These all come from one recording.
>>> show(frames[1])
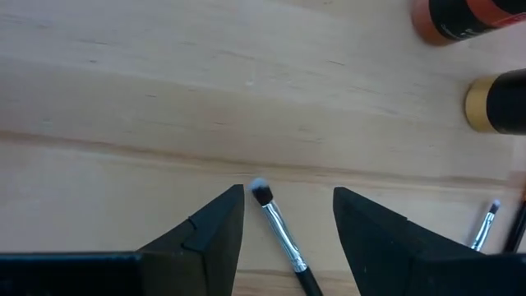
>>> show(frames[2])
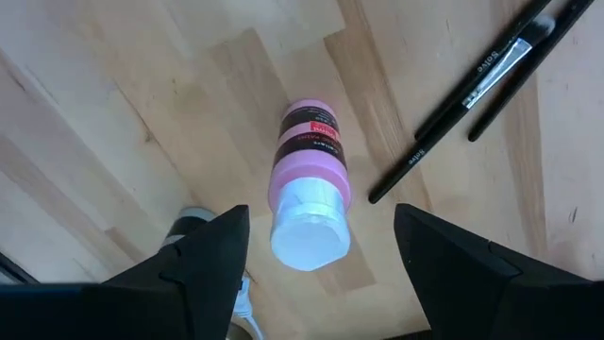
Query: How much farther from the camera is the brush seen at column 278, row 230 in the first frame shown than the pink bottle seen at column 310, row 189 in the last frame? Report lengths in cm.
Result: 2.4cm.
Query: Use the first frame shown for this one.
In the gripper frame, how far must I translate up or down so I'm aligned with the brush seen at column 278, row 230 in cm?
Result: 2.8cm down.
